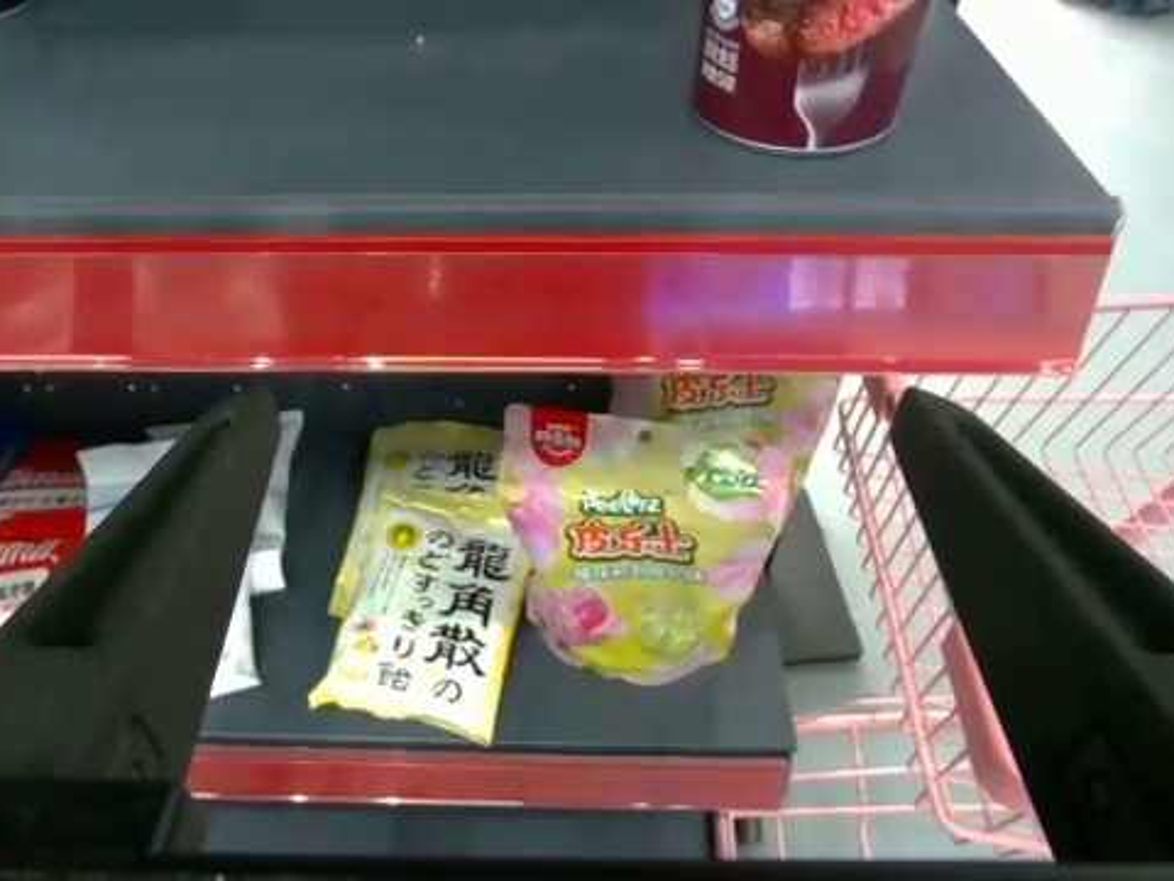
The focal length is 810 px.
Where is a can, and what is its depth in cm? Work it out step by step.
Pixel: (803, 59)
Endpoints: (695, 77), (906, 77)
Apparent span = 906 - 695 = 211 px
Actual span ≈ 6.0 cm
Depth = focal length × actual span / apparent span = 810 × 6.0 / 211 = 23.0 cm
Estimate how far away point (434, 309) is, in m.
0.234
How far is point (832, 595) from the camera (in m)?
1.161
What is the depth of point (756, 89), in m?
0.237
